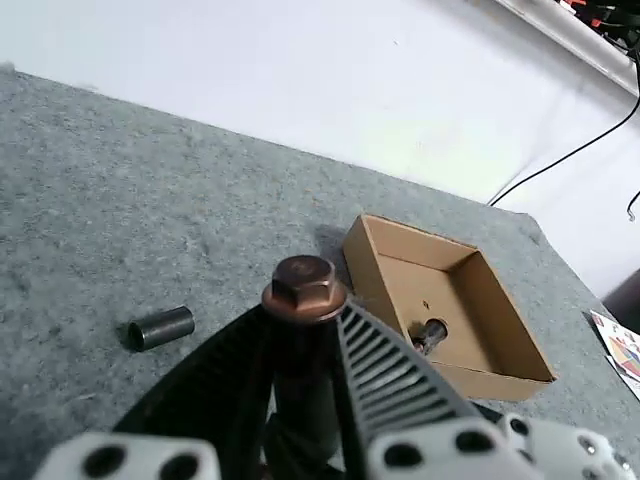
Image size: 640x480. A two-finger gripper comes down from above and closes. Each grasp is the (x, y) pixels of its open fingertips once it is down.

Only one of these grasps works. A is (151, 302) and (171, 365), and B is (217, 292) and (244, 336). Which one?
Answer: A

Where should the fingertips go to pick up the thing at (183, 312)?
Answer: [[147, 307], [176, 360]]

